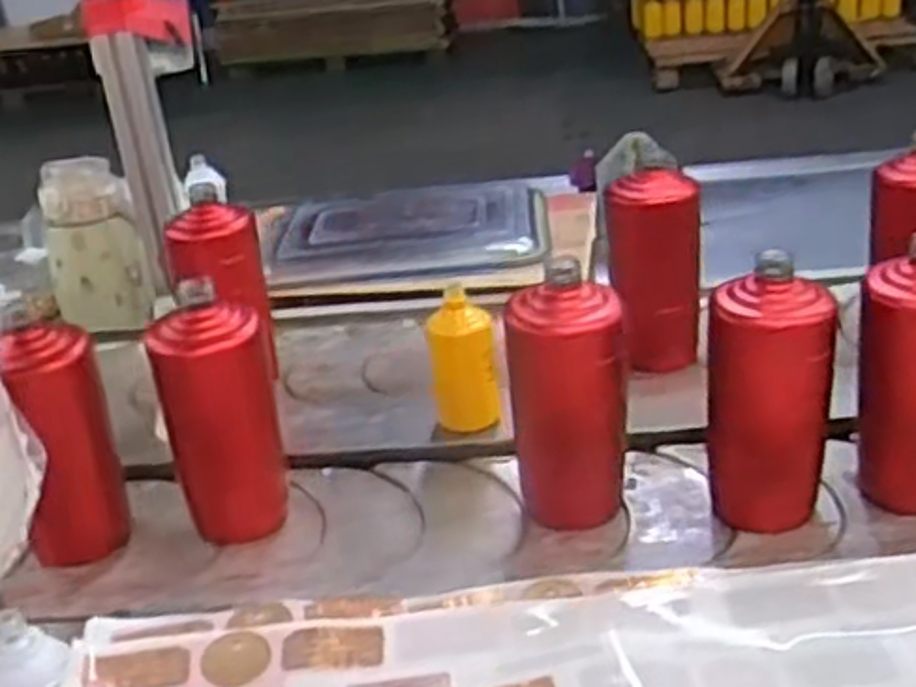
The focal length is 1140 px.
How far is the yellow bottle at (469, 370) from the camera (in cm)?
95.5
